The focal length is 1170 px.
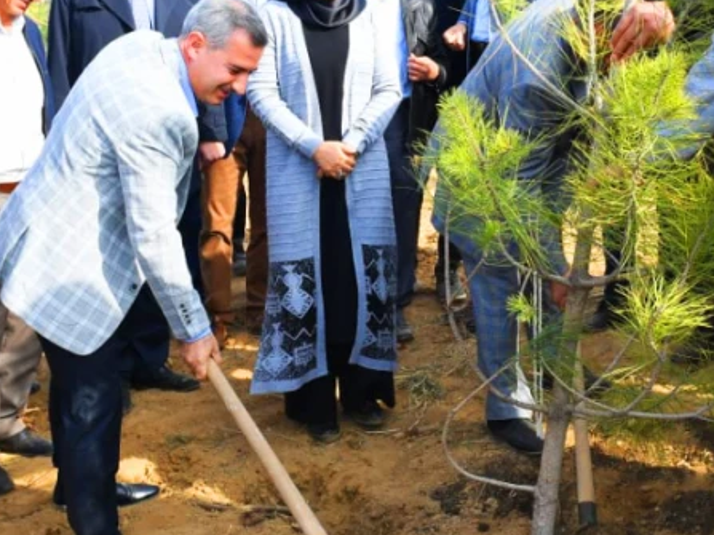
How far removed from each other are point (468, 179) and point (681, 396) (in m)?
1.10

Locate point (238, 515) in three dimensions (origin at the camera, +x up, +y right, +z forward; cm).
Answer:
(-82, -39, 394)

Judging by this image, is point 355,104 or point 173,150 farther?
point 355,104

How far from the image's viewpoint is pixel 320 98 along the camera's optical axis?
166 inches

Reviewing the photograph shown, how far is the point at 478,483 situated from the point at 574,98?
55.1 inches

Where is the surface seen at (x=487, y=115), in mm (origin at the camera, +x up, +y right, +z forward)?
(470, 407, 3603)

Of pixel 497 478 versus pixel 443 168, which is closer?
pixel 443 168

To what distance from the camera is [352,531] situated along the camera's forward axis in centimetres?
381

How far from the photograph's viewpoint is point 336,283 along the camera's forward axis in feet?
14.2

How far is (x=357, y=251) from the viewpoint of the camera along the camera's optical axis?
429 cm

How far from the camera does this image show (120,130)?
10.2 ft

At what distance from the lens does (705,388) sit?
9.40 feet

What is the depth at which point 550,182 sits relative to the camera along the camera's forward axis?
3464 mm

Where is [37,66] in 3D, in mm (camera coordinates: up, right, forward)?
(727, -1147, 4278)

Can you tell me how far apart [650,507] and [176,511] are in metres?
1.56

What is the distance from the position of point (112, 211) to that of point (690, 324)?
1588 mm

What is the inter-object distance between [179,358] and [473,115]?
9.57ft

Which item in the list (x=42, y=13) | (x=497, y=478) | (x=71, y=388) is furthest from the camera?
(x=42, y=13)

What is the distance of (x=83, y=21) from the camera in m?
4.71

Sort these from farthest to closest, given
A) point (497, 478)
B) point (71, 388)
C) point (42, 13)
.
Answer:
1. point (42, 13)
2. point (497, 478)
3. point (71, 388)

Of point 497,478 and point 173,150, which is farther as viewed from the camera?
point 497,478

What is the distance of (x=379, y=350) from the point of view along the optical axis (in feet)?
14.3

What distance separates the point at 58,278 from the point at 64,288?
0.10 feet
